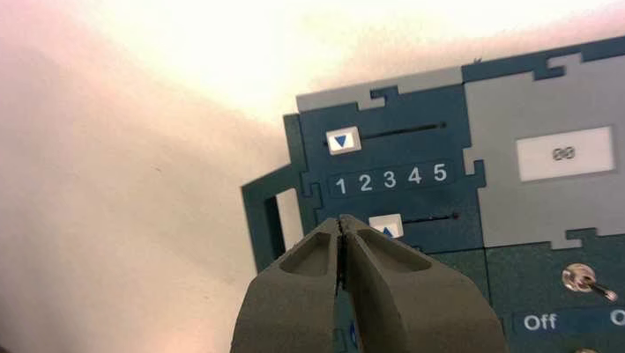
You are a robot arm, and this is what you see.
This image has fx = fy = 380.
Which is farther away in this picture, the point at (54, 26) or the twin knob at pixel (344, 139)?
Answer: That would be the point at (54, 26).
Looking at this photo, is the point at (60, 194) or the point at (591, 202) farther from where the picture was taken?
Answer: The point at (60, 194), I'd say.
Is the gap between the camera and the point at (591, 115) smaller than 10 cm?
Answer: no
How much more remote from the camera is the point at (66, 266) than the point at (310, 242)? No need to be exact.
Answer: About 28 cm further away.
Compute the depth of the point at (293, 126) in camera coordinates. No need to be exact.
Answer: Depth: 24 cm.
